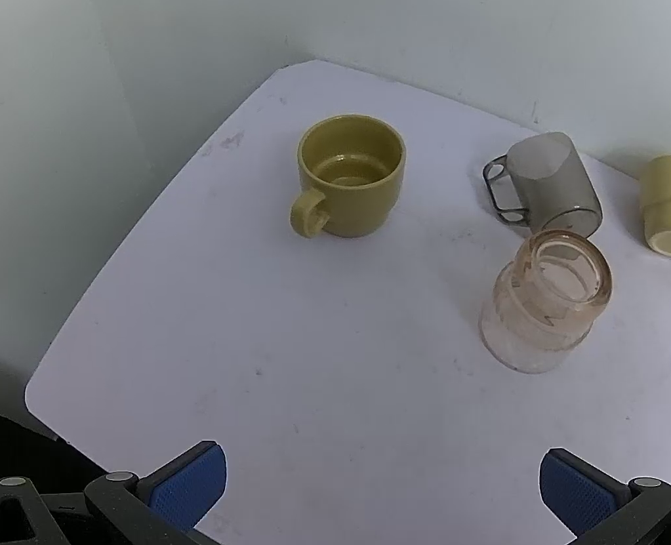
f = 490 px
<question>Point to the white table. Answer 'none' if you can't see it.</question>
<answer>332,395</answer>
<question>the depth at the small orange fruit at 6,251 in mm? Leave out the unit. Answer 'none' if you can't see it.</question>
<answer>none</answer>
<question>What's the camera's distance to the smoky grey plastic cup at 549,181 in mm? Leave out the unit. Answer 'none' if you can't see it.</question>
<answer>394</answer>
